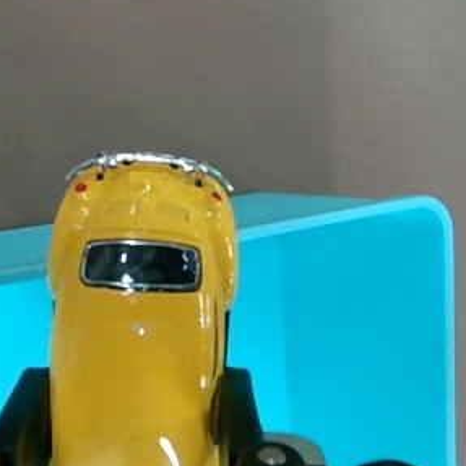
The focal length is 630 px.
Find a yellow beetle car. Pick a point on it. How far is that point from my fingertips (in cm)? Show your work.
Where the fingertips would meet: pixel (134, 404), depth ≈ 16.4 cm
Yellow beetle car: pixel (145, 233), depth ≈ 14.1 cm
Forward = object depth - fingertip depth = 14.1 - 16.4 = -2.3 cm
Right of the fingertips ≈ 0.4 cm
Down from the fingertips ≈ -4.7 cm
Distance = √(forward² + right² + down²) = √((-2.3)² + 0.4² + (-4.7)²) = 5.2 cm
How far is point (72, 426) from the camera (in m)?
0.137
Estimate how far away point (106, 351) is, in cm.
13.8
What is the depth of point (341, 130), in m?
0.319
